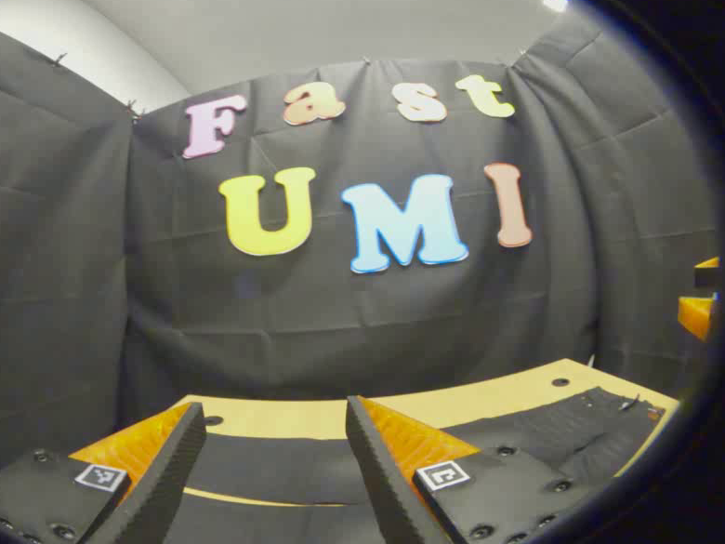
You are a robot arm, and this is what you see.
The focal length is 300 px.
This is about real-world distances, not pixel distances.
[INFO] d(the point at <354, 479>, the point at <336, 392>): 58 cm
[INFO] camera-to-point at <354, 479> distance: 41 cm
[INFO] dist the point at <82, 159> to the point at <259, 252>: 114 cm
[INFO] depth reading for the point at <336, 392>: 99 cm
